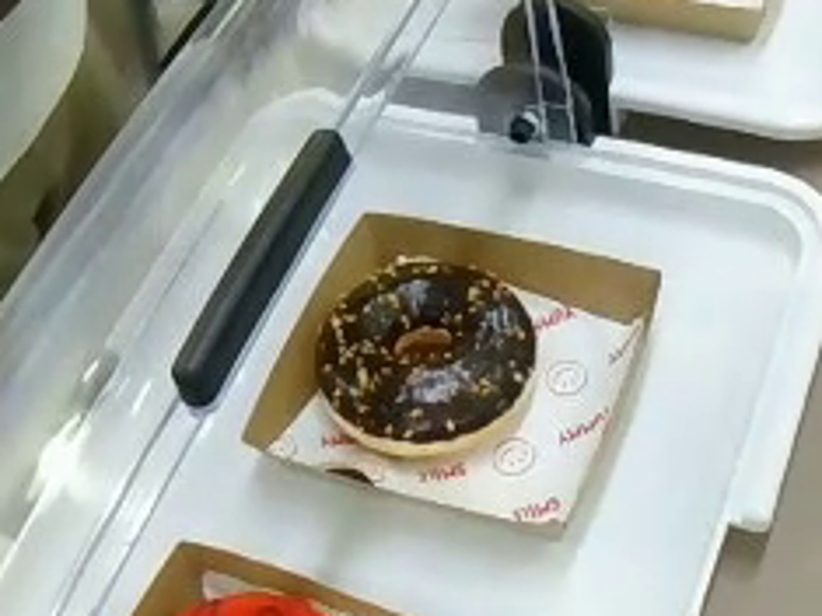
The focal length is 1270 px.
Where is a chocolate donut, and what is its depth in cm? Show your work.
Location: (428, 351)
Edges: (316, 358), (533, 358)
Size in the image = 533 - 316 = 217 px
Actual size ≈ 9.1 cm
Depth = focal length * actual size / size in the image = 1270 * 9.1 / 217 = 53.3 cm
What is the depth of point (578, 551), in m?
0.497
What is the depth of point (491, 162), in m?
0.596
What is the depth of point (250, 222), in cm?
36.1
